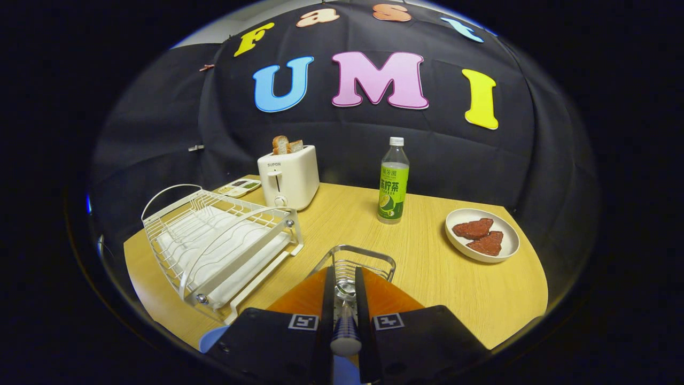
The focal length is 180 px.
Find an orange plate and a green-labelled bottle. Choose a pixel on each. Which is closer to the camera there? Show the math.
Orange plate: pixel (296, 301), depth ≈ 8.5 cm
Green-labelled bottle: pixel (394, 185), depth ≈ 34.4 cm
Comparison: 8.5 < 34.4
Closer to the camera: orange plate
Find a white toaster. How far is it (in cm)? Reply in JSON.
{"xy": [288, 179], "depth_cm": 39.3}
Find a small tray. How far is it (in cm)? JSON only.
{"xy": [239, 187], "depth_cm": 57.6}
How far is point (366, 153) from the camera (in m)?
0.597
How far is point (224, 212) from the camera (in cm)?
41.4
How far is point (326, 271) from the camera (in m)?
0.133
